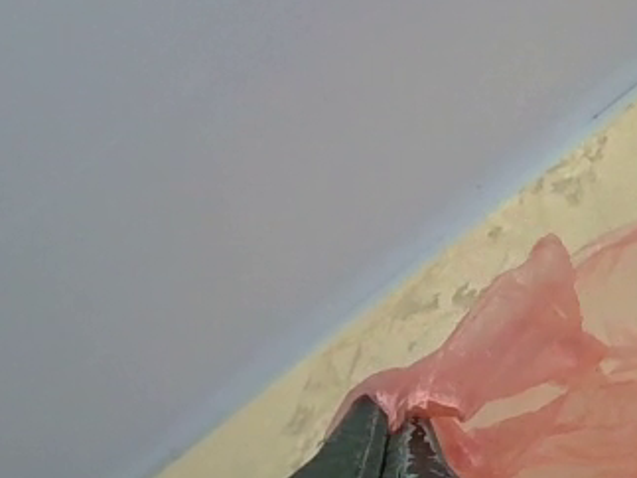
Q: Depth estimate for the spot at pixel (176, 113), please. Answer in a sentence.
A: It's 0.600 metres away.
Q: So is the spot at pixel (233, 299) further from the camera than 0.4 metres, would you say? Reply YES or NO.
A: YES.
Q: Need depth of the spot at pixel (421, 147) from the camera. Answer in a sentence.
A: Its depth is about 0.659 metres.
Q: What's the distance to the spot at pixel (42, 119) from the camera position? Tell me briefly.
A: Approximately 0.580 metres.
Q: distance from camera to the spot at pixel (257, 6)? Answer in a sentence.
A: That's 0.576 metres.
